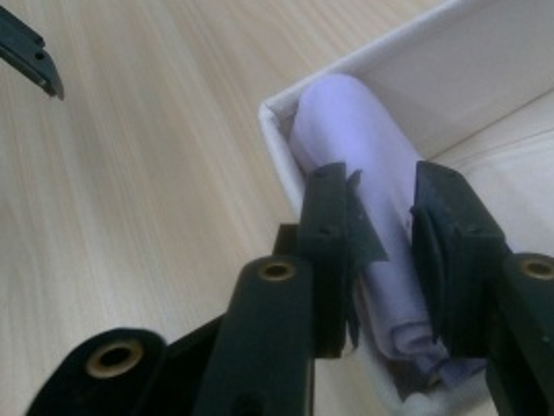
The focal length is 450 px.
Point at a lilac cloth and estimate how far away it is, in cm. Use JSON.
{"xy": [347, 132], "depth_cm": 11.2}
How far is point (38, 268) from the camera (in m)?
0.249
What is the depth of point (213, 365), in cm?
5.1
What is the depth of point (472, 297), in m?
0.075
